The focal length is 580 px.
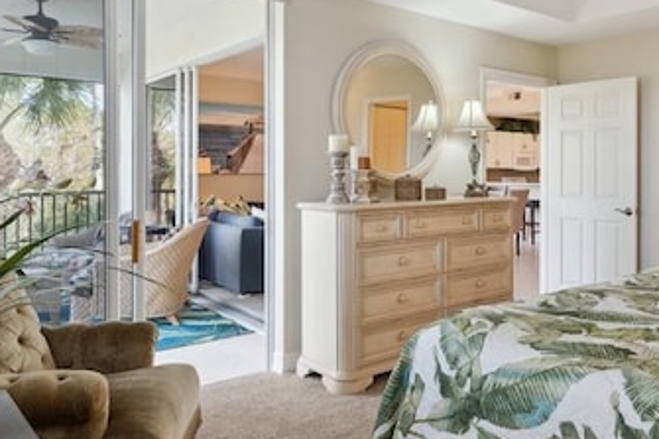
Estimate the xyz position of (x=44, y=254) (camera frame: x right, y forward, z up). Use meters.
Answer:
(-1.36, 3.24, -0.16)

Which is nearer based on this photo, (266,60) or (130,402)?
(130,402)

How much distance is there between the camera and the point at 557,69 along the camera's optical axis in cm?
516

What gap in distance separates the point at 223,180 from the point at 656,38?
4.74 m

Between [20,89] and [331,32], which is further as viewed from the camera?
[331,32]

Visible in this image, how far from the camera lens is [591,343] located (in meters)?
1.58

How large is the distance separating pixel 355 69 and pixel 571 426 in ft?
9.94

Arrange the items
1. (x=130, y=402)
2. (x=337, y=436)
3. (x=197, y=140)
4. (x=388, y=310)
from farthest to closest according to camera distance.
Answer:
1. (x=197, y=140)
2. (x=388, y=310)
3. (x=337, y=436)
4. (x=130, y=402)

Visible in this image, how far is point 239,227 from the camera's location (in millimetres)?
5565

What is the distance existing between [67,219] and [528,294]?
175 inches

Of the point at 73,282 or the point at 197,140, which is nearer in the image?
the point at 73,282

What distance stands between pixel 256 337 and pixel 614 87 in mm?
3488

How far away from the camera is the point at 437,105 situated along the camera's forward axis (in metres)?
4.39

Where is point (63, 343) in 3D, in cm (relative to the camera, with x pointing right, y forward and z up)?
(-106, 273, -50)

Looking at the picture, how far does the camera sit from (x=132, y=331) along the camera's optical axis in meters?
2.80

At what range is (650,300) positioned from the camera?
6.61ft

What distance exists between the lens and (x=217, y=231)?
5.89 metres

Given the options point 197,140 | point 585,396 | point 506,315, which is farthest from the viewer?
point 197,140

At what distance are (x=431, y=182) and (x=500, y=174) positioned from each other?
23.2 feet

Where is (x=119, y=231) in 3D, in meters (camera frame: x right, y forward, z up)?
(-1.07, 3.39, -0.05)

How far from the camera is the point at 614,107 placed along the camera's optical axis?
14.6 ft

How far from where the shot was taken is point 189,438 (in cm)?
274

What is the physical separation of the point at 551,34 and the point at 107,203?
361cm
